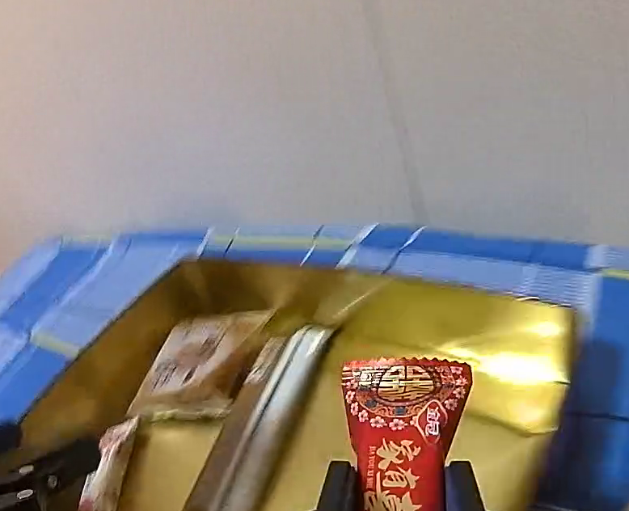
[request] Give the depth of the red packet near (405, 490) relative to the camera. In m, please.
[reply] ~0.102 m
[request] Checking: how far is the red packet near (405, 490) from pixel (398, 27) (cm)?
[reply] ~31.1 cm
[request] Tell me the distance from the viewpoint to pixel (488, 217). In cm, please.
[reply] ~37.3 cm
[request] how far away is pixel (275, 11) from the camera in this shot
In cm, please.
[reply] ~36.3 cm
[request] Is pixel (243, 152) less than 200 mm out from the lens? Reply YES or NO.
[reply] NO
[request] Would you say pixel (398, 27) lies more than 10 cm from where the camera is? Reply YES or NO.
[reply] YES
